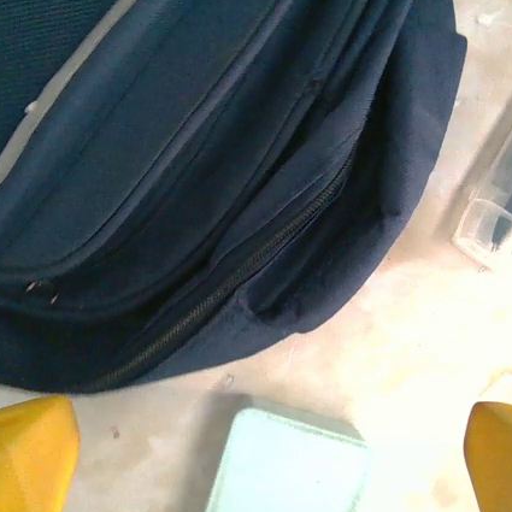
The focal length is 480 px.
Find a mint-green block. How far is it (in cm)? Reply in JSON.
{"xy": [281, 477], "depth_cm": 20.8}
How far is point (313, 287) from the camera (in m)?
0.18
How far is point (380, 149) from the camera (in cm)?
18.3
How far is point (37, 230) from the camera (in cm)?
17.1
